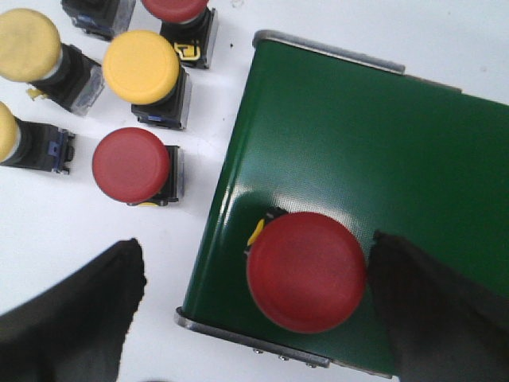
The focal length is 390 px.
Q: How wide does the red button at x=306, y=267 measure?
A: 3.6 centimetres
Q: open gripper how much for the yellow button at x=140, y=65?
A: 3.8 centimetres
Q: How far is the yellow button at x=140, y=65 from where the picture was taken?
A: 19.7 centimetres
Q: what is distance of the red button at x=306, y=267 to the camera
A: 11.7 centimetres
